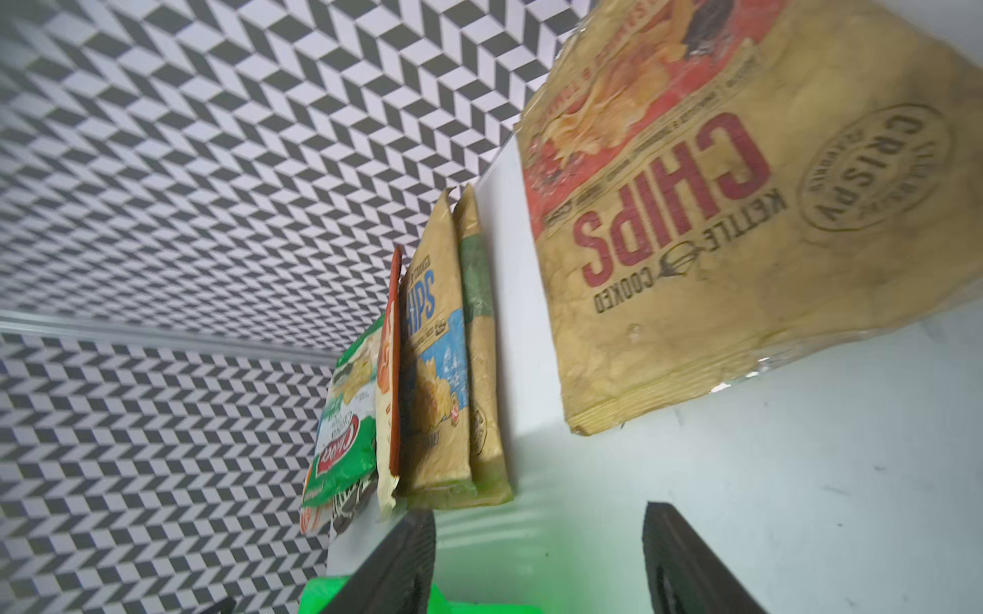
Tell me whether the tan kraft chips bag near (752, 144) sits left of the fingers.
Answer:
no
For the gripper to line up with the tan kraft chips bag near (752, 144), what vertical move in the tool frame is needed? Answer in a sentence.
Answer:
The TCP, moving up or down in the tool frame to center on the tan kraft chips bag near (752, 144), needs to go 8.5 centimetres up.
In the approach direction, what's the distance between the fingertips and the tan kraft chips bag near (752, 144)? Answer in a sentence.
Answer:
The remaining forward travel before the fingers are even with the tan kraft chips bag near (752, 144) is 12.2 centimetres.
